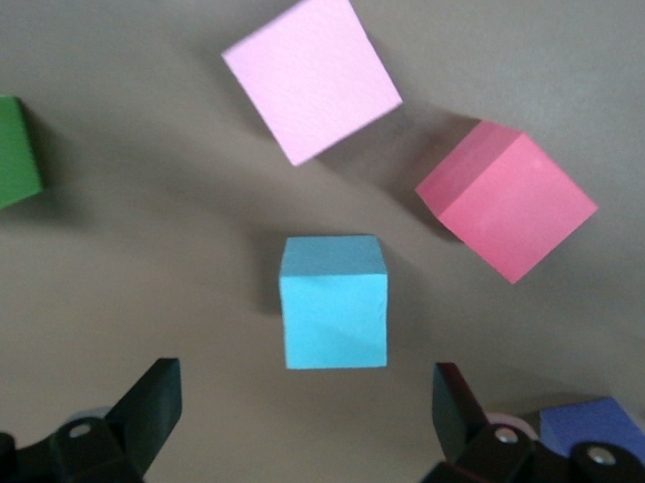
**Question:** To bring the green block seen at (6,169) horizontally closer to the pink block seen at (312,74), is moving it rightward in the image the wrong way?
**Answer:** no

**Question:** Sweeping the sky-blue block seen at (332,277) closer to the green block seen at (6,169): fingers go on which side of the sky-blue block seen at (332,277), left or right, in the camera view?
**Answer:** right

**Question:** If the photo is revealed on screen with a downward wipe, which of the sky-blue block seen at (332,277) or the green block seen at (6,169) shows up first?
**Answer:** the green block

